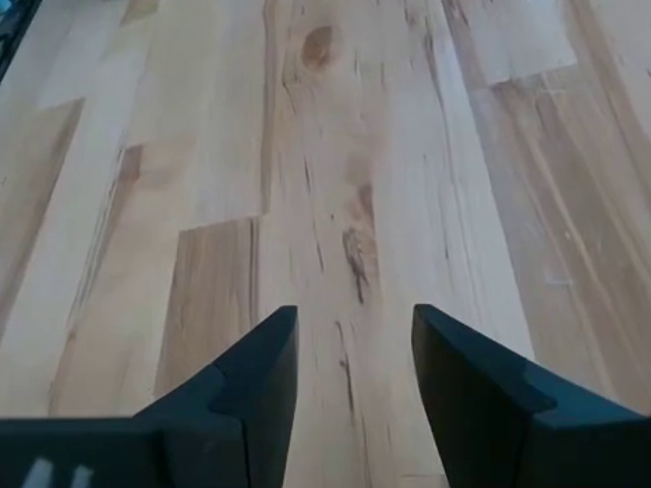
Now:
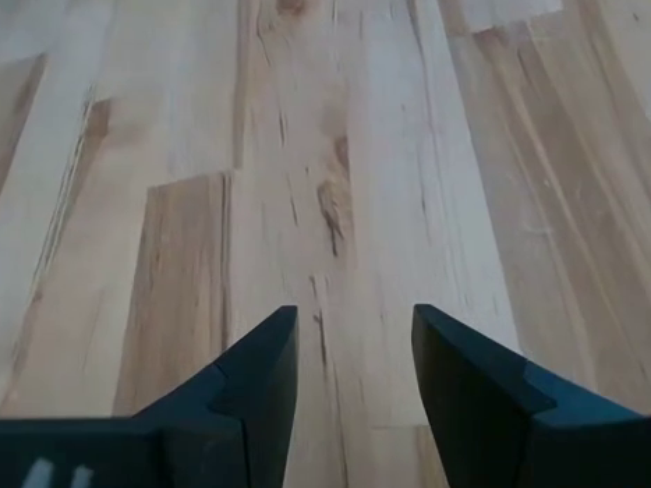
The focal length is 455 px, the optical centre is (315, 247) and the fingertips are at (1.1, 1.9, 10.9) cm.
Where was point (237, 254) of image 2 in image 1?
[265, 298]
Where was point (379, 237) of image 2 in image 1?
[404, 285]
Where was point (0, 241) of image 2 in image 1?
[37, 282]
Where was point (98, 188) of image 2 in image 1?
[130, 232]
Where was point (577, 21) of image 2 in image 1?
[592, 74]
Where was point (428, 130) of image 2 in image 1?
[449, 180]
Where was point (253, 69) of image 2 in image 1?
[279, 118]
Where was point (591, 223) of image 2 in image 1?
[613, 276]
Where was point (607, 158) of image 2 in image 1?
[626, 210]
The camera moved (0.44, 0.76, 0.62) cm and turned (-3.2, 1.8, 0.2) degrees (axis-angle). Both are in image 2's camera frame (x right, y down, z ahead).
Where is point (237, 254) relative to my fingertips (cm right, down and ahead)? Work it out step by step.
Same point in image 1: (265, 298)
Lens distortion: small
Without the rotation = (265, 298) rotated by (3.2, -1.8, -0.2) degrees = (251, 273)
Disparity in y = 273 − 254 = 19 px
Pixels from centre = 273 − 247 = 26 px
Depth = (focal length × move down − pixels from centre × move ahead) ÷ disparity = (455 × 0.76 − 26 × 0.62) ÷ 19 = (345.8 − 16.12) ÷ 19 = 329.68 ÷ 19 = 17.4 cm
Right of the camera = (x − centre x) × depth ÷ focal length = (237 − 315) × 17.4 ÷ 455 = -3.0 cm
Down from the camera = (y − centre y) × depth ÷ focal length = (254 − 247) × 17.4 ÷ 455 = 0.3 cm
Offset = (right, down, depth) − fingertips = (-3.0, 0.3, 17.4) − (1.1, 1.9, 10.9) = (-4.1, -1.6, 6.5) cm
Between the fingers? no
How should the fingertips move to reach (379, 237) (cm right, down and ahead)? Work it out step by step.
Same point in image 1: (404, 285)
Lens distortion: small
Without the rotation = (404, 285) rotated by (3.2, -1.8, -0.2) degrees = (389, 259)
Disparity in y = 259 − 237 = 22 px
Pixels from centre = 259 − 247 = 12 px
Depth = (focal length × move down − pixels from centre × move ahead) ÷ disparity = (455 × 0.76 − 12 × 0.62) ÷ 22 = (345.8 − 7.44) ÷ 22 = 338.36 ÷ 22 = 15.4 cm
Right of the camera = (x − centre x) × depth ÷ focal length = (379 − 315) × 15.4 ÷ 455 = 2.2 cm
Down from the camera = (y − centre y) × depth ÷ focal length = (237 − 247) × 15.4 ÷ 455 = -0.3 cm
Offset = (right, down, depth) − fingertips = (2.2, -0.3, 15.4) − (1.1, 1.9, 10.9) = (1.1, -2.2, 4.5) cm
Between the fingers? no
